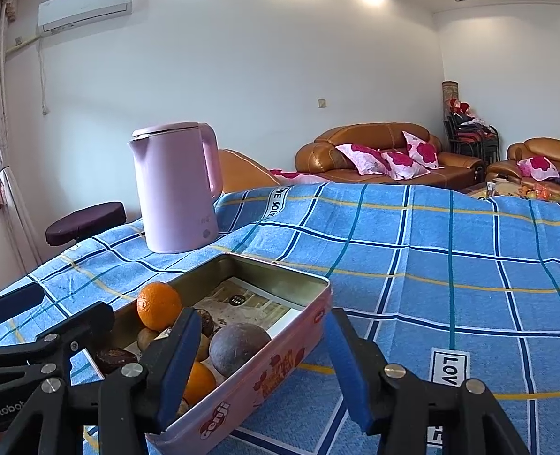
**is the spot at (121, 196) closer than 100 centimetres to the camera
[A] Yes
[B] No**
B

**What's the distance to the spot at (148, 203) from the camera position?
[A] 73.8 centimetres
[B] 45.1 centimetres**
B

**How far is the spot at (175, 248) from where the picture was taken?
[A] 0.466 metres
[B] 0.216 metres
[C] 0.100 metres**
A

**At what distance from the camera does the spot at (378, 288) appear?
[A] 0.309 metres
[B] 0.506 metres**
A

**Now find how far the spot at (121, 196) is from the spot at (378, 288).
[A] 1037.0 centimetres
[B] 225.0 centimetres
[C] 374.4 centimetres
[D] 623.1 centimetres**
B

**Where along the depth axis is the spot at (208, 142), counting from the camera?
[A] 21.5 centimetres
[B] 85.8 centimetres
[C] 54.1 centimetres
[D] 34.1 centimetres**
C

